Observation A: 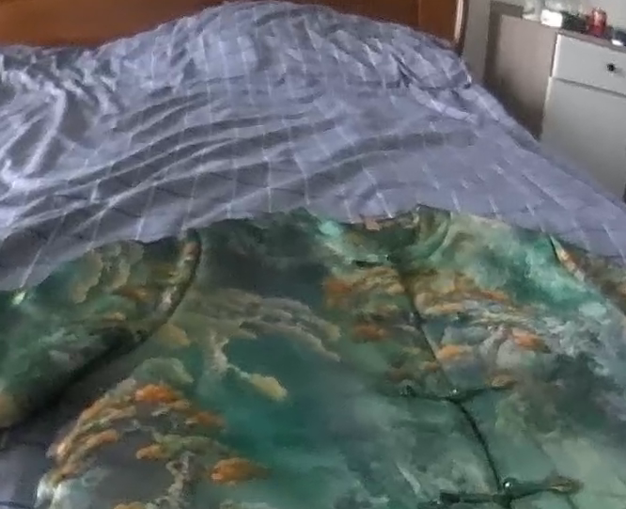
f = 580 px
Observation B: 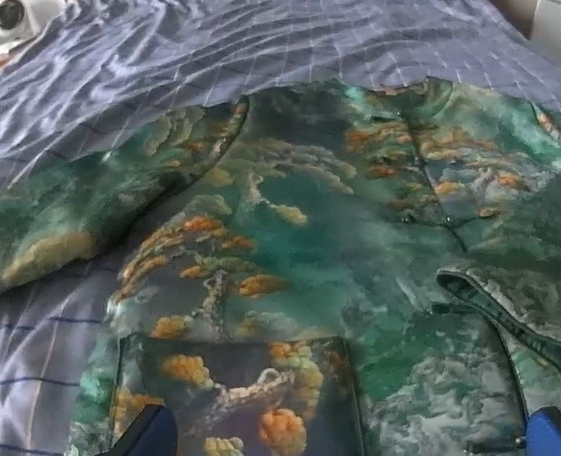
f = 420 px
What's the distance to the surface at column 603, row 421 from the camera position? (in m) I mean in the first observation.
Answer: 0.360 m
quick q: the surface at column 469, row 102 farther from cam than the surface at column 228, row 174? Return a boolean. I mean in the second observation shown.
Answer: true
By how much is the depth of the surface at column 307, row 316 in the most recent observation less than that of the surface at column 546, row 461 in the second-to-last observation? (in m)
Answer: 0.064 m
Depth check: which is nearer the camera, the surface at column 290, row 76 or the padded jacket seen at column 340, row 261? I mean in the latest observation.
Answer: the padded jacket seen at column 340, row 261
